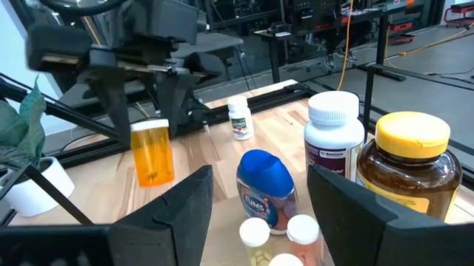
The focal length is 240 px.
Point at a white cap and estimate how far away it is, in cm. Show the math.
Pixel: (333, 109)
Edge pixels: (309, 108), (358, 108)
Apparent size = 358 − 309 = 49 px
Real size ≈ 4.8 cm
Depth = focal length × real size / apparent size = 240 × 4.8 / 49 = 23.5 cm
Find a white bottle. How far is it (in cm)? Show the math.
Pixel: (335, 132)
Edge pixels: (304, 130), (363, 138)
Apparent size = √((363 − 304)² + (138 − 130)²) = 60 px
Real size ≈ 5.9 cm
Depth = focal length × real size / apparent size = 240 × 5.9 / 60 = 23.6 cm
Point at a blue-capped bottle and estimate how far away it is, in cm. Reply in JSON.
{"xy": [265, 185], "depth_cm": 23.2}
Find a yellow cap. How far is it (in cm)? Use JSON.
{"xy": [412, 133], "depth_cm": 16.7}
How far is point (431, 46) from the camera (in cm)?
346.2
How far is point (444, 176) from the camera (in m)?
0.166
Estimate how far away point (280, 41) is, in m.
2.332
